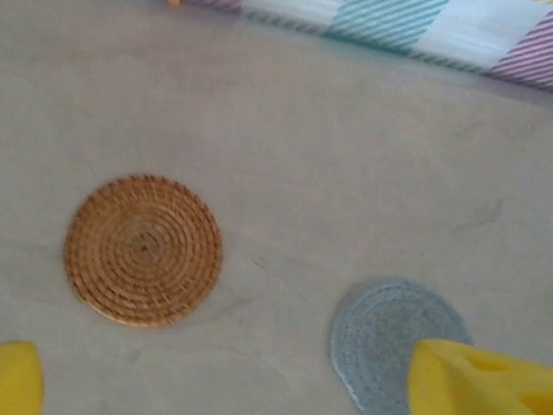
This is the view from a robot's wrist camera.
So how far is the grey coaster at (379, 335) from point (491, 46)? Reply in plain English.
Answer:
The distance from the grey coaster at (379, 335) to point (491, 46) is 0.308 metres.
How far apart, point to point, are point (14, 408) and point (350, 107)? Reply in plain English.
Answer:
A string stretched from point (14, 408) to point (350, 107) would measure 0.397 metres.
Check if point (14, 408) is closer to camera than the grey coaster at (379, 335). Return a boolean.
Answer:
true
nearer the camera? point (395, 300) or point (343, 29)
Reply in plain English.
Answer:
Of point (395, 300) and point (343, 29), the lower depth value goes to point (395, 300).
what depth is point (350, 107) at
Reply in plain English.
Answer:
Along the camera's viewing axis, point (350, 107) is 0.442 metres out.
